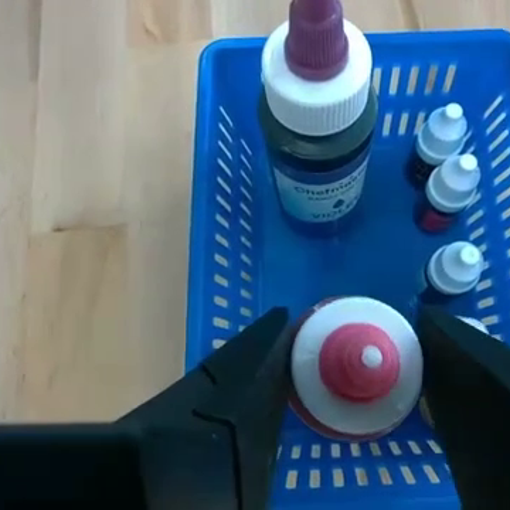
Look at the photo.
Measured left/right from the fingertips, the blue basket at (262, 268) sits 1.4 inches left.
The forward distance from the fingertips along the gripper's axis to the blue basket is 3.4 inches.
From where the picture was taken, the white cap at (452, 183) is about 6.4 inches away.
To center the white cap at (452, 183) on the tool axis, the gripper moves 1.4 inches right and 0.9 inches up.
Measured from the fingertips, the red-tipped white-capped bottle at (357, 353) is 0.8 inches away.
